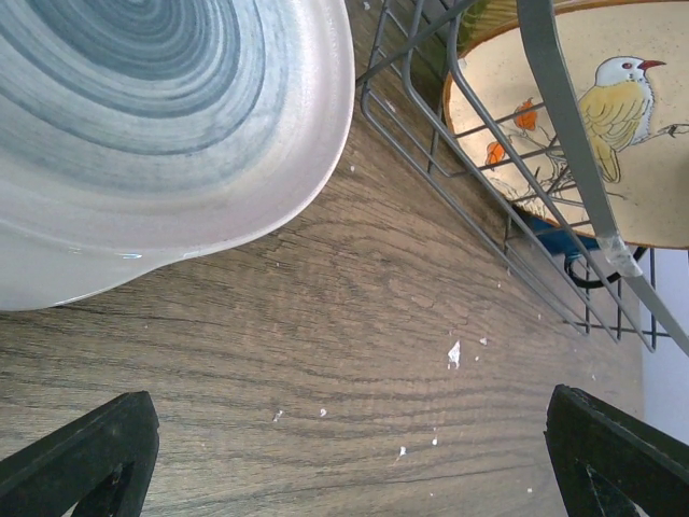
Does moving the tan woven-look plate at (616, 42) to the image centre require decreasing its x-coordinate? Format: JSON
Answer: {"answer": "yes"}
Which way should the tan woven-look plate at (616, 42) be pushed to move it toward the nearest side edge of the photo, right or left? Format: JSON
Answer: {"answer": "right"}
